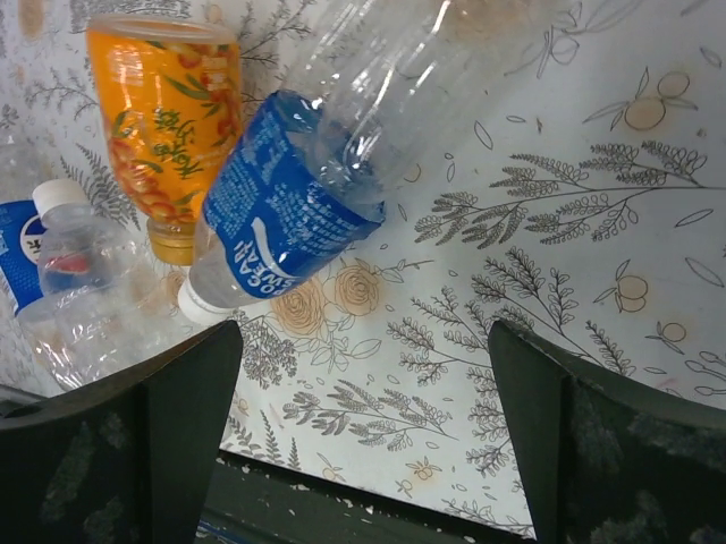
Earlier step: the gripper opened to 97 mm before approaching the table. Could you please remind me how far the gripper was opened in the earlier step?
97 mm
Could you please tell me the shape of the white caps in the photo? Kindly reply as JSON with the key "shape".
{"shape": "round"}
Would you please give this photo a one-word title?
Bottles
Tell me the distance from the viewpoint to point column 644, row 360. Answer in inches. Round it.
6 inches
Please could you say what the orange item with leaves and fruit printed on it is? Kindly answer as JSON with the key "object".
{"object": "bottle"}
